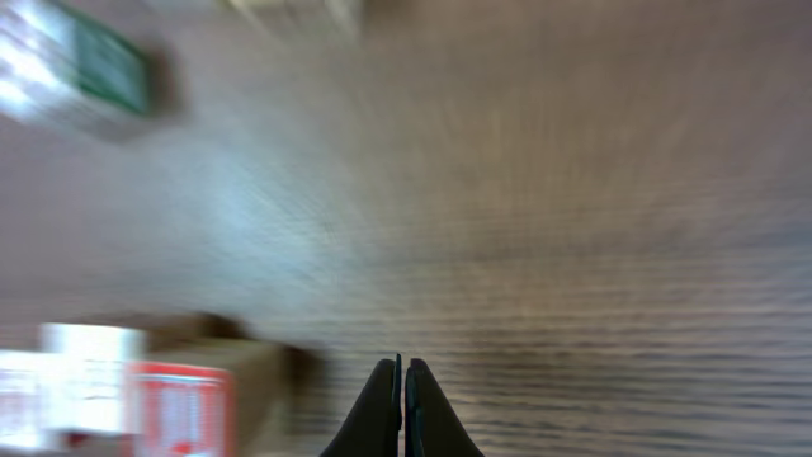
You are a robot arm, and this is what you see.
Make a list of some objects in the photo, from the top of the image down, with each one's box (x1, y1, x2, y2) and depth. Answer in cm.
1. green and white box: [0, 0, 150, 127], 12.7 cm
2. beige box: [148, 339, 291, 456], 11.9 cm

